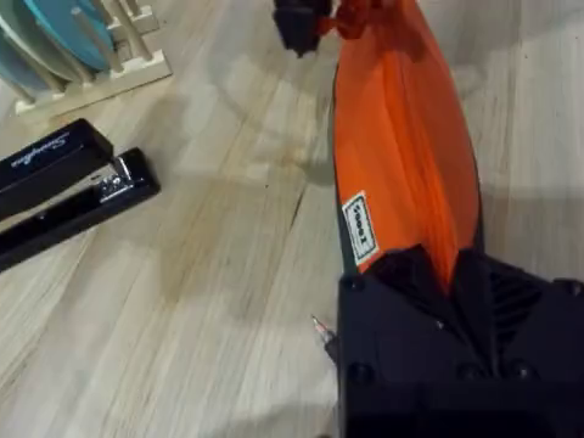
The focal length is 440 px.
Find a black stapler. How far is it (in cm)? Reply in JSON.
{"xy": [49, 166], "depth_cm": 26.8}
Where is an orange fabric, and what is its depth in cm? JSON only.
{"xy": [403, 151], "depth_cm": 19.9}
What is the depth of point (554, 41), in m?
0.348
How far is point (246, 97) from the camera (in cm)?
35.8
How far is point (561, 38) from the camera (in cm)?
34.9
